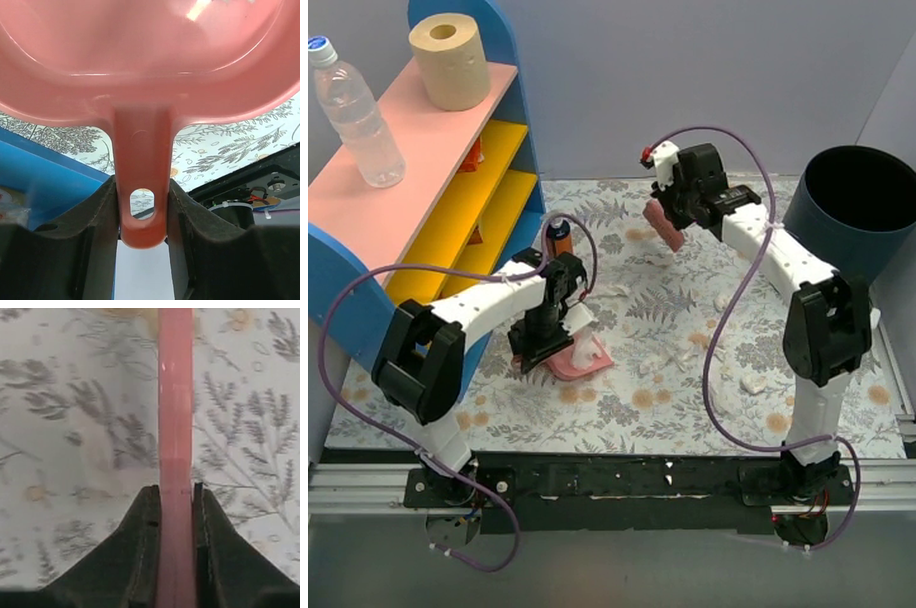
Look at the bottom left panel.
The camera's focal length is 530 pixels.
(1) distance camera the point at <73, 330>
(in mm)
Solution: It's roughly 301 mm from the lens.
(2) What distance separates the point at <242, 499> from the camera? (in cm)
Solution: Around 32.0 cm.
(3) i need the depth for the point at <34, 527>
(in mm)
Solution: Around 304 mm.
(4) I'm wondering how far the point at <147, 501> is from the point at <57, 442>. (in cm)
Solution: 18.2 cm or so.
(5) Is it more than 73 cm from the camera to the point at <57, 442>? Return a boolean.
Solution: False
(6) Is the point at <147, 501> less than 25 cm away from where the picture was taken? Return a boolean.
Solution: True
